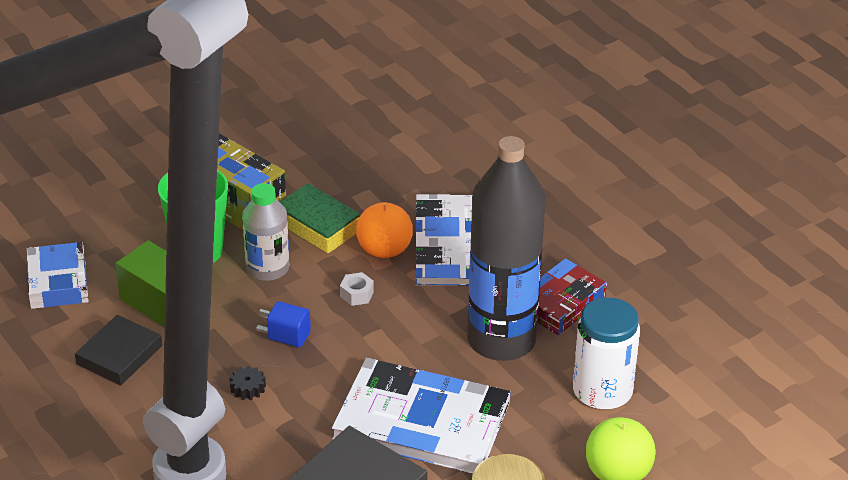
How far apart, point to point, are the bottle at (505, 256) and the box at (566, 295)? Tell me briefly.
Just about 0.19 meters.
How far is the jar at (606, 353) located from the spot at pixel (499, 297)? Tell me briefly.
The distance is about 0.15 meters.
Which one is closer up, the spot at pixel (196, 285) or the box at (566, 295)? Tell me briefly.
The spot at pixel (196, 285).
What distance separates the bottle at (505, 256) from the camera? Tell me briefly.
2.33 meters, roughly.
